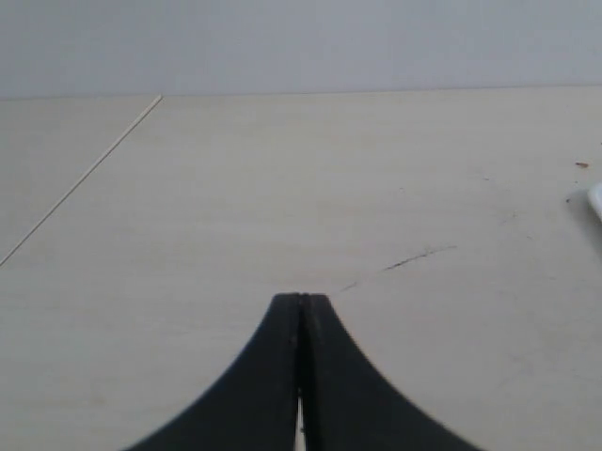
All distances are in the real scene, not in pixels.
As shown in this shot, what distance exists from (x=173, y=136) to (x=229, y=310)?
329mm

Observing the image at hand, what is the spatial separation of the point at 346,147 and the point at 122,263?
27.8 cm

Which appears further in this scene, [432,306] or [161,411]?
[432,306]

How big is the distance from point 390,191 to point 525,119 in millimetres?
219

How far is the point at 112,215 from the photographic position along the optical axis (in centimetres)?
47.3

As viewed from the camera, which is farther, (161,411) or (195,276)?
(195,276)

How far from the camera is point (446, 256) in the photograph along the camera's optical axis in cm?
37.9

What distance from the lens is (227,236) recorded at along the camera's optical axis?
42.8 cm

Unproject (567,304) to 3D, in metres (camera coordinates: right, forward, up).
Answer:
(0.189, 0.329, -0.071)

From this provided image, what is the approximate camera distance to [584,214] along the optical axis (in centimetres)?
40.7

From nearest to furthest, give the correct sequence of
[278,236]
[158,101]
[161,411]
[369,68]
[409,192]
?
1. [161,411]
2. [278,236]
3. [409,192]
4. [369,68]
5. [158,101]

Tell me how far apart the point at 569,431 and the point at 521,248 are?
0.154m

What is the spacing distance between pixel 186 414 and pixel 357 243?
342mm

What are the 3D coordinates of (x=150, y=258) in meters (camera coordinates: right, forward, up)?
(-0.132, 0.412, -0.049)

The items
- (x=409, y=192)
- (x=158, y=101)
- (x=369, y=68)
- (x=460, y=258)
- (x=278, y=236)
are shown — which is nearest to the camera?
(x=460, y=258)

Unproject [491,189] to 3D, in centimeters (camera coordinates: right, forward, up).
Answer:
(18.5, 44.9, 1.4)

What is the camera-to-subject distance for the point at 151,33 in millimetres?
664

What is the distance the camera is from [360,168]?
19.83 inches

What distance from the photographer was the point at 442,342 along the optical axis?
0.314 meters

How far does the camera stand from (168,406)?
295 mm

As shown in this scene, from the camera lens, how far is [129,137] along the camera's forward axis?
624mm

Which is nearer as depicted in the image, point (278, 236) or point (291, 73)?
point (278, 236)

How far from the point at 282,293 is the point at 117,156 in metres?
0.331
